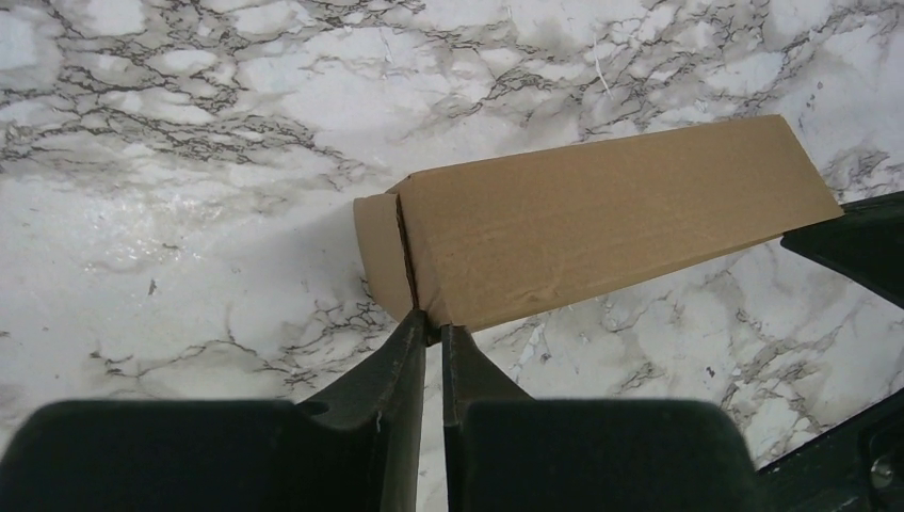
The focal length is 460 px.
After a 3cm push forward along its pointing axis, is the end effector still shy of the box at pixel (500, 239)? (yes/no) no
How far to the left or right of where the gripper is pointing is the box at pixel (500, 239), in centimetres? right by 2.1cm
